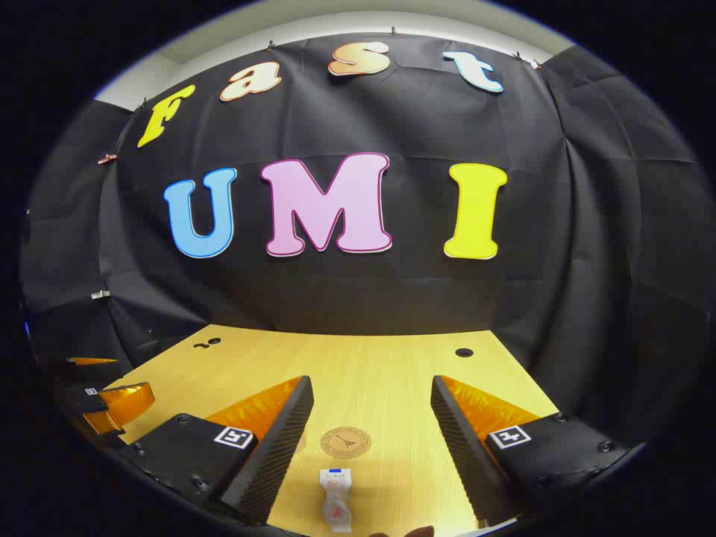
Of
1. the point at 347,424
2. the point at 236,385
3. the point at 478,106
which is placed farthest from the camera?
the point at 478,106

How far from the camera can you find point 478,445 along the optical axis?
0.058 metres

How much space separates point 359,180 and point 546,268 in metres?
0.648

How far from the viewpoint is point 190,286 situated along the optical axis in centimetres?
74.5

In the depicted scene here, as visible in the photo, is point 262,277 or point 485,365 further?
point 262,277

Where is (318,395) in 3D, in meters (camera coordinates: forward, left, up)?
(0.436, 0.088, -0.302)

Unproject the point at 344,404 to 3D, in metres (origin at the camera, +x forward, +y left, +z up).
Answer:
(0.404, 0.031, -0.304)

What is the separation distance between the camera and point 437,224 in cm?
61.5

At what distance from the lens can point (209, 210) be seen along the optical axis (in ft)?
2.114

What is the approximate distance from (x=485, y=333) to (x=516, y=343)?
15.3 cm

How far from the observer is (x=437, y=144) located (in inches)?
21.49

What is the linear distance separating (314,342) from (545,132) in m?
1.083

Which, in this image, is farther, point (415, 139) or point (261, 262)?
point (261, 262)

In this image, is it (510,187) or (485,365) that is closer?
(485,365)

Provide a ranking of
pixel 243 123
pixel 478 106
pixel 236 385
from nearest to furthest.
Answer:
pixel 236 385
pixel 478 106
pixel 243 123

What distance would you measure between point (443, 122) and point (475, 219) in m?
0.331

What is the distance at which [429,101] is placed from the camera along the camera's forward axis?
0.503m

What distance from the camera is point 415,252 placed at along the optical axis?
64.3 centimetres

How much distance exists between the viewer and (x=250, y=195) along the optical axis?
64.2cm

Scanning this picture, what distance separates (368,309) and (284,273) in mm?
283

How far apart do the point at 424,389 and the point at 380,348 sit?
22.9cm

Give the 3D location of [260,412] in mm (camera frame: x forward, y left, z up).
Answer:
(91, 49, -79)

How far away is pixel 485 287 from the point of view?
646 millimetres
